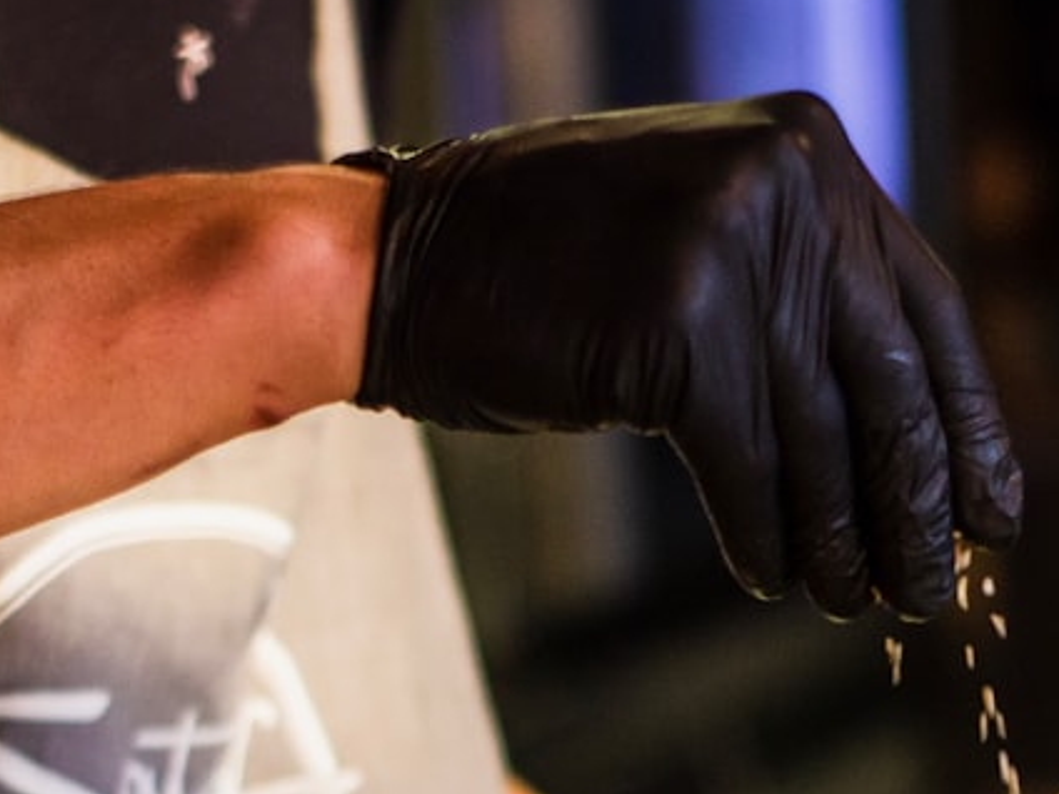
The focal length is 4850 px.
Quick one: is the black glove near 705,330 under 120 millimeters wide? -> Yes
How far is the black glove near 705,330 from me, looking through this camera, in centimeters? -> About 108.1 centimeters
